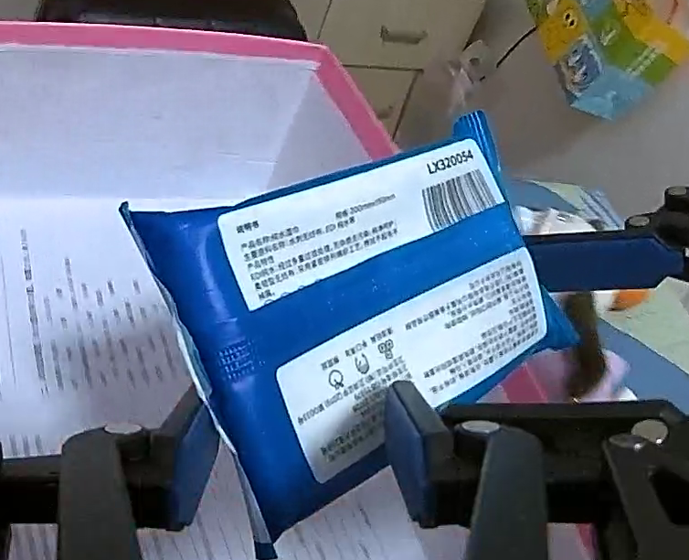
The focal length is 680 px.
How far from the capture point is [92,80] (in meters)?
0.302

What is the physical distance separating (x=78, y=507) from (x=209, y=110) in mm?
287

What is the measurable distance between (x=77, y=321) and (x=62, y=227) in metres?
0.060

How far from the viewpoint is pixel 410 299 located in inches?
6.93

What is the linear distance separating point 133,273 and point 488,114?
1.115 m

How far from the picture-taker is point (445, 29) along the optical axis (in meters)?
1.282

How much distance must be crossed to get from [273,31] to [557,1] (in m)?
0.466

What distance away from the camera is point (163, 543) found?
9.89 inches

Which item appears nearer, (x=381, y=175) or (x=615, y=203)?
(x=381, y=175)

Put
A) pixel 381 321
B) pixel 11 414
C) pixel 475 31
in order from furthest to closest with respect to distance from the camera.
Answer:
1. pixel 475 31
2. pixel 11 414
3. pixel 381 321

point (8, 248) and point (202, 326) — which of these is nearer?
point (202, 326)

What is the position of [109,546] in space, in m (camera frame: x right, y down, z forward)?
(-0.026, 0.031, 0.070)

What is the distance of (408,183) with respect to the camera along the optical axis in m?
0.181

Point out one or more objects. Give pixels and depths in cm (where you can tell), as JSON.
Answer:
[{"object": "blue wet-wipe pack", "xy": [346, 333], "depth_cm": 16.5}, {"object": "pink storage box", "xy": [109, 187]}]

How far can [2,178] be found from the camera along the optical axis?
0.322 m

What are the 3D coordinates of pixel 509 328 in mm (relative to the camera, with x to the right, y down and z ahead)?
(48, 14, 193)

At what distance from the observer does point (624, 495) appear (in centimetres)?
8.4

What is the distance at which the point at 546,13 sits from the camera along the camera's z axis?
1.015 m
